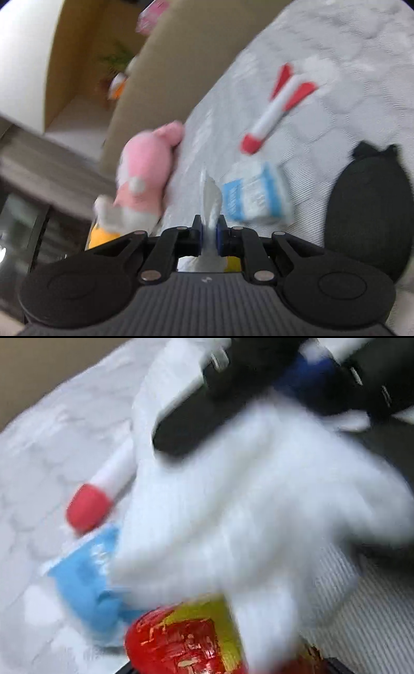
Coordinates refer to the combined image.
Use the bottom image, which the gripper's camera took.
What's the range from the camera to the spot at pixel (368, 372) (cm)? Reply in plain English.
Approximately 13.3 centimetres.
From the camera's point of view, which is nearer: the spot at pixel (243, 397) or the spot at pixel (29, 338)? Reply in plain English.
That's the spot at pixel (243, 397).
From where this photo was taken, how far away is the spot at pixel (281, 412) (cm)? Reply in plain English.
Around 12.9 centimetres.
Which is the closer of the two, the spot at pixel (99, 640) or the spot at pixel (105, 408)? Reply in plain English.
The spot at pixel (99, 640) is nearer the lens.
What's the camera's distance to the spot at pixel (80, 553) (cm)? Reply in plain English.
It's 25.4 centimetres away.
